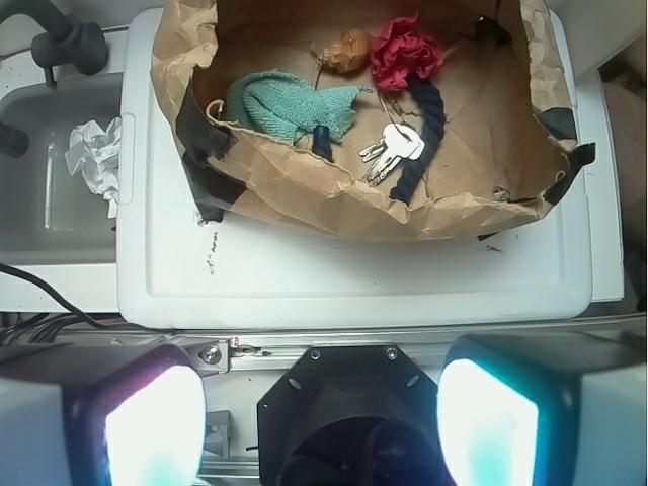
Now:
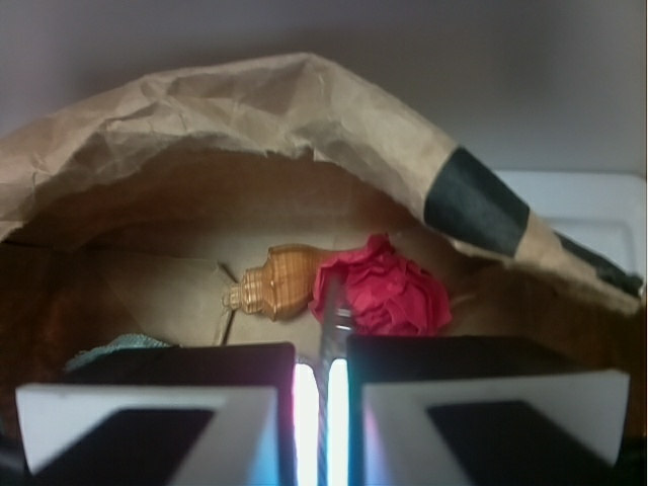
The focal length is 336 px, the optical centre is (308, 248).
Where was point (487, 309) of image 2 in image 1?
[463, 66]
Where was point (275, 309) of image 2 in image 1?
[351, 56]
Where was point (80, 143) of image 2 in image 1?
out of view
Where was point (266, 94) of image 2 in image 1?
out of view
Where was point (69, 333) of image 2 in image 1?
[212, 93]
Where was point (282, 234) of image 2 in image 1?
[346, 30]
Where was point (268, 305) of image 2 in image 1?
[347, 55]
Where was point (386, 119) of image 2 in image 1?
out of view
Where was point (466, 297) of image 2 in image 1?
[451, 59]
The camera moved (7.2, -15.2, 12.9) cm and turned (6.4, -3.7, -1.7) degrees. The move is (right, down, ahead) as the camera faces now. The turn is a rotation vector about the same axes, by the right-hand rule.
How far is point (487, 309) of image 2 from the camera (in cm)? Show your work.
Match in image 1: (463, 66)
Lens distortion: too large to triangulate
Depth by eye: about 15.8 cm
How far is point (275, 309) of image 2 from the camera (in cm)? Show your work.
Match in image 1: (351, 56)
Lens distortion: small
With the camera's turn undone = (351, 56) rotated by (-6.4, 3.7, 1.7) degrees = (375, 103)
Shift in y = 103 - 309 = -206 px
Pixels from centre = 103 - 248 = -145 px
Depth = (focal length * move down - pixels from centre * move ahead) / shift = (336 * (-15.2) - (-145) * 12.9) / (-206) = (-5107.2 - (-1870.5)) / (-206) = -3236.7 / (-206) = 15.7 cm
